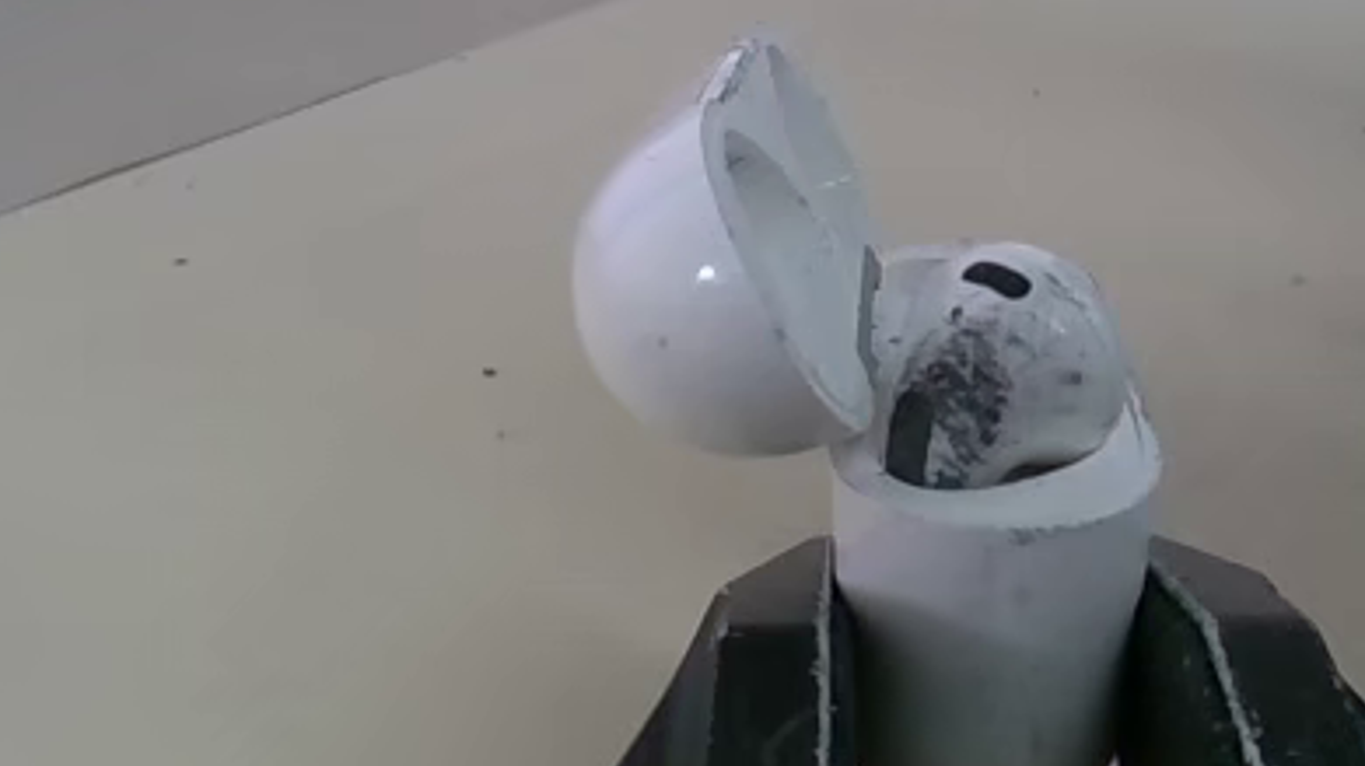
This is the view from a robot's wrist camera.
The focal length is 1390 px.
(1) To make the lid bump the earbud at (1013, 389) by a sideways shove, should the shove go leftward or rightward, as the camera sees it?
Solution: rightward
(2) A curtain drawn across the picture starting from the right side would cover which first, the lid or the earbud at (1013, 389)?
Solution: the earbud
